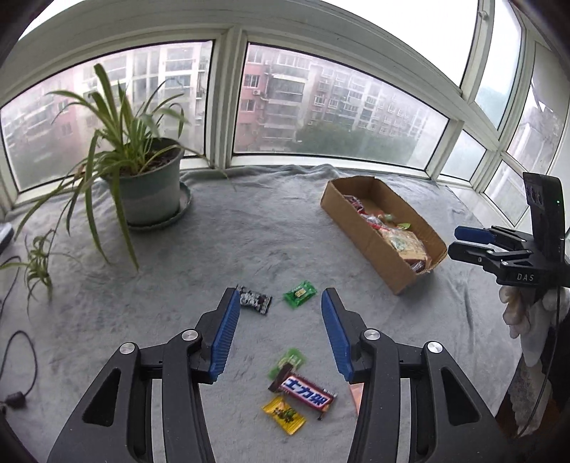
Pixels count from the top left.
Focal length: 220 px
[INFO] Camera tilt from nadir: 47°
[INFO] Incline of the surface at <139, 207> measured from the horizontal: 83°
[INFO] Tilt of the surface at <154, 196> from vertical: 9°
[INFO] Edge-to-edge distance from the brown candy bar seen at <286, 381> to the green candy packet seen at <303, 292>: 3.4 inches
